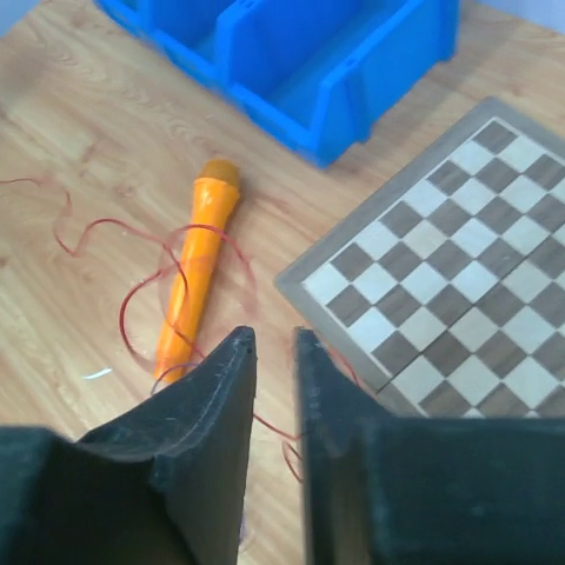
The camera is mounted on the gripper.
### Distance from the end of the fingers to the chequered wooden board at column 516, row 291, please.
0.335 meters in a straight line.

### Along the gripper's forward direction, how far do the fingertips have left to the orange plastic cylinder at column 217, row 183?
0.321 meters along the approach axis.

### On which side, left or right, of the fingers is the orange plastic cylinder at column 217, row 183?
Left, as far as I can tell.

